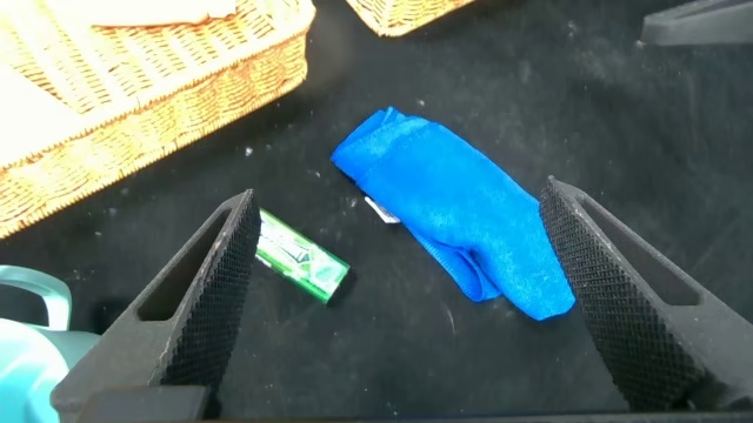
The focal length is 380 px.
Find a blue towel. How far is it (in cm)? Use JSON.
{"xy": [461, 205], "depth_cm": 26.2}
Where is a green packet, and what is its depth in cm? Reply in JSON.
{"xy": [288, 253], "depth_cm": 25.9}
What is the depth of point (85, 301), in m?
0.24
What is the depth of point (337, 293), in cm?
27.4
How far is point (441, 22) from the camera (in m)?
0.39
